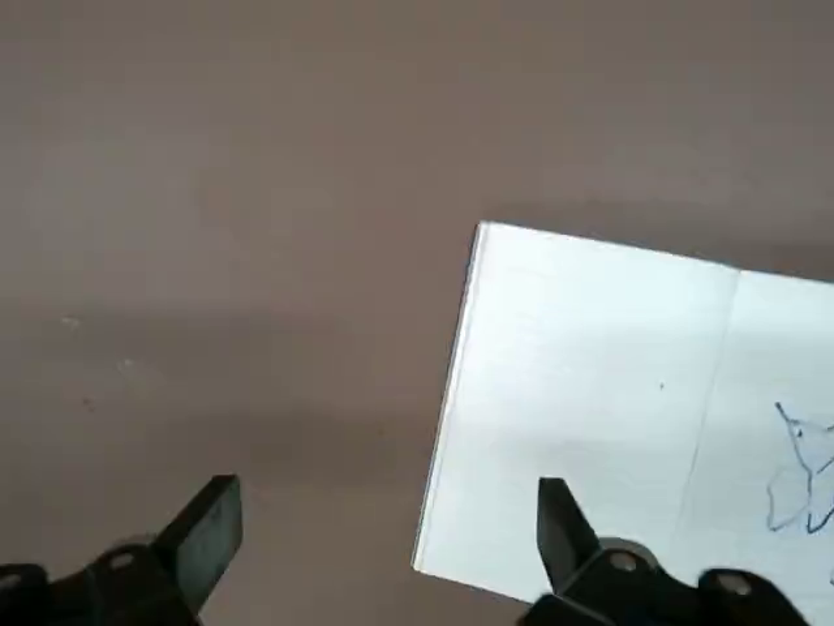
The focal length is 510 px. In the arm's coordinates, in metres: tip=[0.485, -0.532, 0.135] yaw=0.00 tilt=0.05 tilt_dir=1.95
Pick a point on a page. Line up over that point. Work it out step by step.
Page: pixel (589, 344)
Going straight down, the gripper lands at: (413, 386)
Offset right in the picture: about 0.100 m
Offset up in the picture: about 0.025 m
Picture right, in the arm's axes = (cos(yaw), sin(yaw)) = (cos(0.00), sin(0.00)) = (1.000, 0.000)
Picture up, in the arm's axes = (-sin(yaw), cos(yaw)) = (0.000, 1.000)
Move = offset right * picture right + offset up * picture up = 0.100 * (1.000, 0.000) + 0.025 * (0.000, 1.000) = (0.100, 0.025) m
New position = tip + move = (0.485, -0.532) + (0.100, 0.025) = (0.585, -0.507) m
Distance to move = sqrt(0.100^2 + 0.025^2) = 0.103 m
Already lined up (within 0.02 m)? 0.103 >= 0.02, so no
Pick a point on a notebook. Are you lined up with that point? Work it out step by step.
Notebook: pixel (661, 381)
Going straight down, the gripper lands at: (413, 386)
Offset right in the picture: about 0.141 m
Offset up in the picture: about 0.005 m
Picture right, in the arm's axes = (cos(yaw), sin(yaw)) = (cos(0.00), sin(0.00)) = (1.000, 0.000)
Picture up, in the arm's axes = (-sin(yaw), cos(yaw)) = (0.000, 1.000)
Move = offset right * picture right + offset up * picture up = 0.141 * (1.000, 0.000) + 0.005 * (0.000, 1.000) = (0.141, 0.005) m
New position = tip + move = (0.485, -0.532) + (0.141, 0.005) = (0.626, -0.527) m
Distance to move = sqrt(0.141^2 + 0.005^2) = 0.141 m
Lined up (within 0.02 m)? 0.141 >= 0.02, so no
